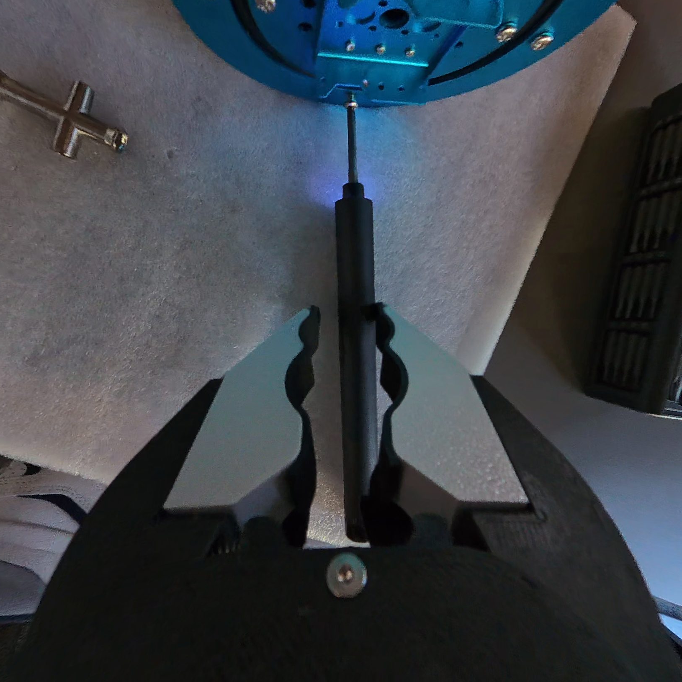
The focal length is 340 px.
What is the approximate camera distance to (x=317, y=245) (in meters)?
0.15

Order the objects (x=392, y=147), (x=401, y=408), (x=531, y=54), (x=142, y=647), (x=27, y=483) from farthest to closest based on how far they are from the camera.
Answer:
(x=27, y=483)
(x=392, y=147)
(x=531, y=54)
(x=401, y=408)
(x=142, y=647)

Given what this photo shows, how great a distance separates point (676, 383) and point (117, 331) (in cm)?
25.9

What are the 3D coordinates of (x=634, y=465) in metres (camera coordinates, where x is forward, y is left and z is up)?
(0.210, -0.189, -0.080)

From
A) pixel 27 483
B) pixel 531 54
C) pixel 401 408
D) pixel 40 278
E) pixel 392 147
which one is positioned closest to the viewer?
pixel 401 408

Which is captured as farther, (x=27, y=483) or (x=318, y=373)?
(x=27, y=483)

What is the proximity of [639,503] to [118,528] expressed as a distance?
289mm

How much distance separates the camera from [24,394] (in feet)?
0.45

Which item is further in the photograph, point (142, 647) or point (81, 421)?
point (81, 421)

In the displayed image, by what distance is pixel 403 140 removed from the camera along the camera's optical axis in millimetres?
156

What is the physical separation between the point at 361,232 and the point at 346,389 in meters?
0.07

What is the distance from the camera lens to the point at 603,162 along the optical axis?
18.2 cm

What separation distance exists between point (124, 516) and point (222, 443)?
0.02 m

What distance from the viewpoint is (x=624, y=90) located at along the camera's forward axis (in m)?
0.18

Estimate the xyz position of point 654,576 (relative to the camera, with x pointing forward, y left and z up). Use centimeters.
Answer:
(22.3, -21.5, -16.1)

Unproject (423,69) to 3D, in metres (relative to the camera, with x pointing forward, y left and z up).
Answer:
(0.118, -0.030, 0.096)

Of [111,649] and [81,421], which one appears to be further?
[81,421]

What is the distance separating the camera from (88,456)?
144 millimetres

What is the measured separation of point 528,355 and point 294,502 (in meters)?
0.16

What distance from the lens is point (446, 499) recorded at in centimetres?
6.4

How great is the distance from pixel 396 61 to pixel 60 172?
0.428 feet

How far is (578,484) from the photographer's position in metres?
0.07

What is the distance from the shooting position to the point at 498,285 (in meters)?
0.17
